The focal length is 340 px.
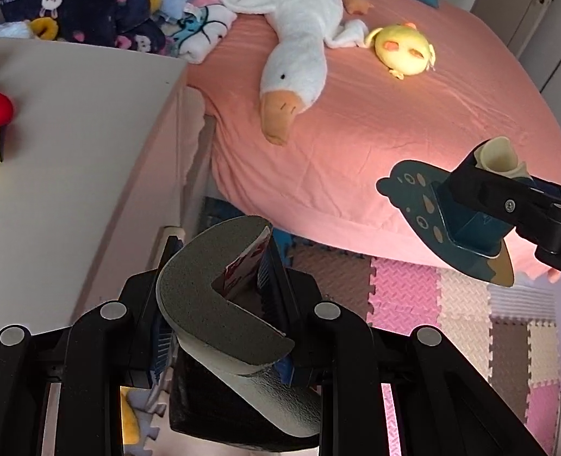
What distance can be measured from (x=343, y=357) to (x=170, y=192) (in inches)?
14.33

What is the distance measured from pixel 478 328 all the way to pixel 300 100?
3.512 ft

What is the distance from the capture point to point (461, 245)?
0.502 feet

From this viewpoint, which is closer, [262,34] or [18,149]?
[18,149]

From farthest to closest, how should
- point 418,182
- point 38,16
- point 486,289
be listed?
point 486,289, point 38,16, point 418,182

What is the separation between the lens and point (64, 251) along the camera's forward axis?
0.17 metres

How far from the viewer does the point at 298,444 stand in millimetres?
601

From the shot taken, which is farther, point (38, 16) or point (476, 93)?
point (476, 93)

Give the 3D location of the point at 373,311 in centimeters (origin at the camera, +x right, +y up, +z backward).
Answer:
(30.1, -27.0, -102.5)

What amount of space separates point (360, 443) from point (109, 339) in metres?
0.06

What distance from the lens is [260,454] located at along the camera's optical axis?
764 mm

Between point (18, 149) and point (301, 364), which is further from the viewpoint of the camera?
point (18, 149)

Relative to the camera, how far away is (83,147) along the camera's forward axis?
0.21 metres

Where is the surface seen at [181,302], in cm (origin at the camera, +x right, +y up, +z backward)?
(-2.4, -1.9, -8.0)

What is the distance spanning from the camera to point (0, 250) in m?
0.16

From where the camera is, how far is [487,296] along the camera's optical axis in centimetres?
115.9

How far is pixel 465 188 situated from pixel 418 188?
0.080ft

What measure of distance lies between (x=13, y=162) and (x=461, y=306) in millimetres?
1324

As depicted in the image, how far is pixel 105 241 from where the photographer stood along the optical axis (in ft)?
0.61

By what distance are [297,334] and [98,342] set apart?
0.05 m

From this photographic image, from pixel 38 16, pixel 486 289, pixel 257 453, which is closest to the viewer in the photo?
pixel 38 16

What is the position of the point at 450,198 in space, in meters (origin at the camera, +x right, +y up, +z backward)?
(0.088, 0.011, -0.157)

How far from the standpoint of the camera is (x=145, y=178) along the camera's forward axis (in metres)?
0.25
